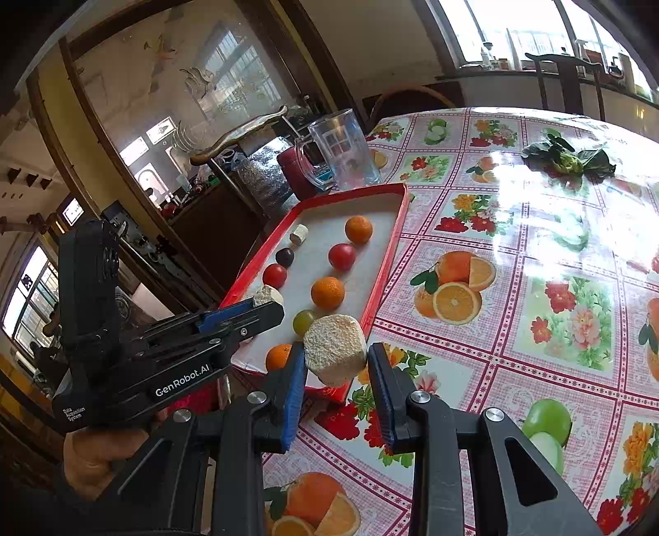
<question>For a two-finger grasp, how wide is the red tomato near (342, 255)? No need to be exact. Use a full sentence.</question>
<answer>In reality, the red tomato near (342, 255) is 3 cm wide.</answer>
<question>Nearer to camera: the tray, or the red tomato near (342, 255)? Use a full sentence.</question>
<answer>Comparing the tray with the red tomato near (342, 255), the nearer to the camera is the red tomato.</answer>
